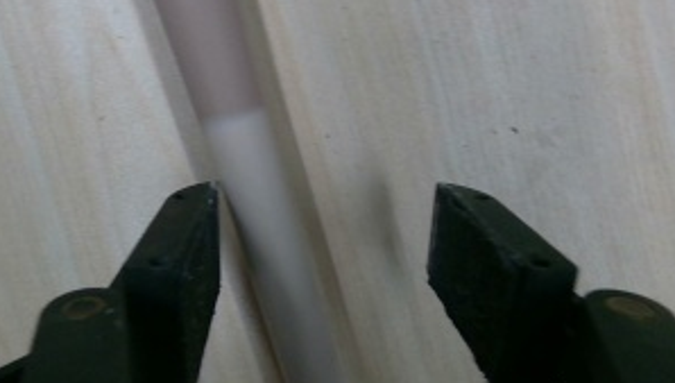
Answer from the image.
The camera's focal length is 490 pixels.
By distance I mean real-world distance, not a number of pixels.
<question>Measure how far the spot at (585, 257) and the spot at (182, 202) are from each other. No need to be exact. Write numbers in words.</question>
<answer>four inches</answer>
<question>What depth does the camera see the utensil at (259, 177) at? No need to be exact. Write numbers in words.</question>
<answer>four inches</answer>
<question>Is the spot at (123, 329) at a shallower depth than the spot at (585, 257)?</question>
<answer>yep</answer>
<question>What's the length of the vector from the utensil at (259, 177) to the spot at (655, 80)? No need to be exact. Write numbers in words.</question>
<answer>four inches</answer>
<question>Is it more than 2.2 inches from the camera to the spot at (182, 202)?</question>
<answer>yep</answer>
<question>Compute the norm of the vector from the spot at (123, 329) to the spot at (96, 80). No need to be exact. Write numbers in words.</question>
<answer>three inches</answer>
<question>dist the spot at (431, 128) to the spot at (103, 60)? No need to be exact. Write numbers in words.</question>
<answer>three inches</answer>
